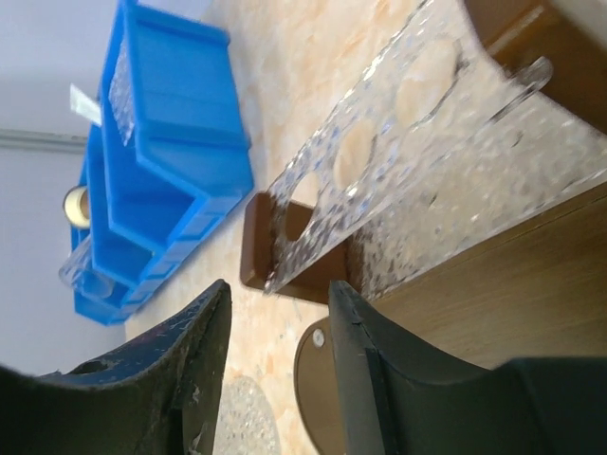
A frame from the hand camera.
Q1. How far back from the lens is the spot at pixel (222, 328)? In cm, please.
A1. From the viewpoint of this photo, the spot at pixel (222, 328) is 12.7 centimeters away.

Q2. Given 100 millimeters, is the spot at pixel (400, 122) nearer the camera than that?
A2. No

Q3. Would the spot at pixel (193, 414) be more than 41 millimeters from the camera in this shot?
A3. Yes

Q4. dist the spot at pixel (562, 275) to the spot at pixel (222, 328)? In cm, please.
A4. The spot at pixel (222, 328) lies at a distance from the spot at pixel (562, 275) of about 12.6 centimeters.

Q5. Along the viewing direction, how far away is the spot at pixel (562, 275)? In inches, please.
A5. The spot at pixel (562, 275) appears at a camera distance of 6.1 inches.

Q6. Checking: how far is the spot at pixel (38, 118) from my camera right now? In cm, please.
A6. From the viewpoint of this photo, the spot at pixel (38, 118) is 85.0 centimeters away.

